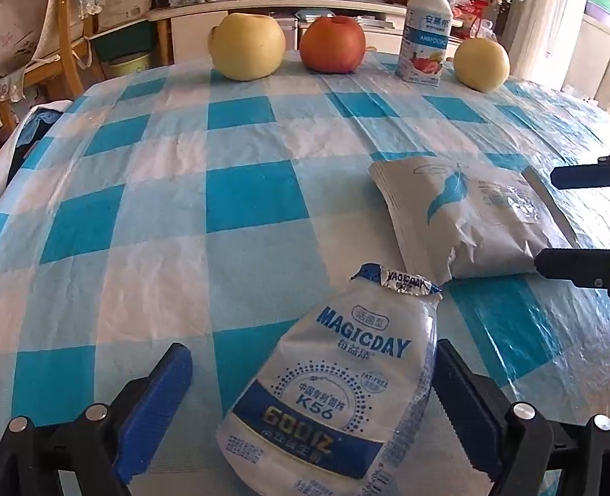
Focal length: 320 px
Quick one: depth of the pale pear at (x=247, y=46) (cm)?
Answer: The camera is 26.1 centimetres from the pale pear at (x=247, y=46).
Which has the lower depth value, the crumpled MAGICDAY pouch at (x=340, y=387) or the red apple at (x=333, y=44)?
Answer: The crumpled MAGICDAY pouch is nearer.
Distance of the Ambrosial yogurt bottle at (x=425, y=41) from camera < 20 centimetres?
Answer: no
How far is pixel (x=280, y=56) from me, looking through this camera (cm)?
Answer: The camera is 29.2 centimetres from pixel (x=280, y=56).
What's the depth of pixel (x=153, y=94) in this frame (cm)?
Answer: It's 28.7 centimetres away.
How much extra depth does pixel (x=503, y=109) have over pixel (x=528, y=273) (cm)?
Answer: About 16.6 centimetres further away.
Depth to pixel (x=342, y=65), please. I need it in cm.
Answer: Its depth is about 31.2 centimetres.
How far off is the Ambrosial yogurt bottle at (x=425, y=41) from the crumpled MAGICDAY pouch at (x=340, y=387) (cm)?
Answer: Close to 36.9 centimetres.
